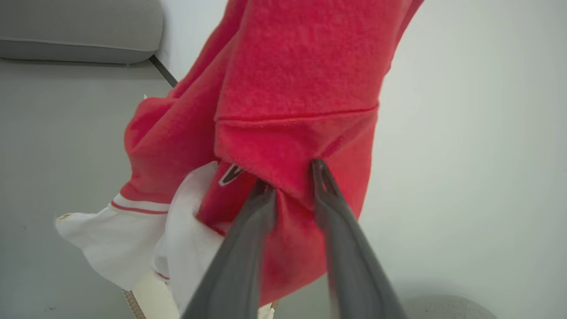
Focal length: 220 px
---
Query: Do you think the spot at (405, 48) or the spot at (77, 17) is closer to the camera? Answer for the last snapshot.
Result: The spot at (405, 48) is closer to the camera.
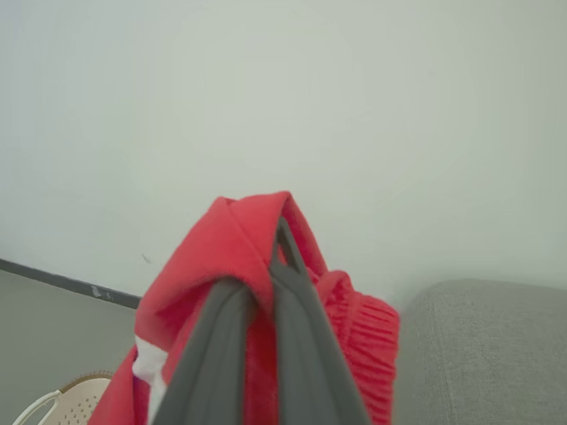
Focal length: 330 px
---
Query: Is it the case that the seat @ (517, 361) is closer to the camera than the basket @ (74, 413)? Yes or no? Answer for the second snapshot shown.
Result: yes
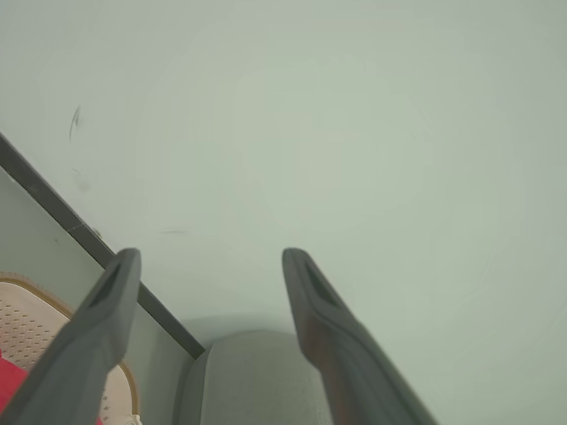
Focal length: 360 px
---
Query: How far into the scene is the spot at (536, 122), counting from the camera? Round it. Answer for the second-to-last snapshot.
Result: Roughly 16 in.
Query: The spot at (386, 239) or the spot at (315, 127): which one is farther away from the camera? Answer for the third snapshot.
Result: the spot at (386, 239)
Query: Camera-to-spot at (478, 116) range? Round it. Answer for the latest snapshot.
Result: Roughly 22 in from the viewpoint.
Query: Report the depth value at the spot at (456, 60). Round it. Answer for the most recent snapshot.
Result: Somewhere near 20 in.
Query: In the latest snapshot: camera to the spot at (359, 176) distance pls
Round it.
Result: 24 in, roughly.
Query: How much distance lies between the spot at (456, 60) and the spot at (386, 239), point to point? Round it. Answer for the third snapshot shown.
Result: Roughly 12 in in a straight line.
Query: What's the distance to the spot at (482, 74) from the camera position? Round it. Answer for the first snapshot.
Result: 15 in.
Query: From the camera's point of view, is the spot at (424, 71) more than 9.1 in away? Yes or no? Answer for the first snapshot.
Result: yes
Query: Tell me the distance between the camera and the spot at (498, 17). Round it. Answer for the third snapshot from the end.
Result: It's 14 in away.
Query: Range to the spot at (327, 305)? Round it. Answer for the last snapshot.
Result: Depth: 3 in.
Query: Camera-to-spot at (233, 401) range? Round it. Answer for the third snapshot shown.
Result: 26 in, roughly.
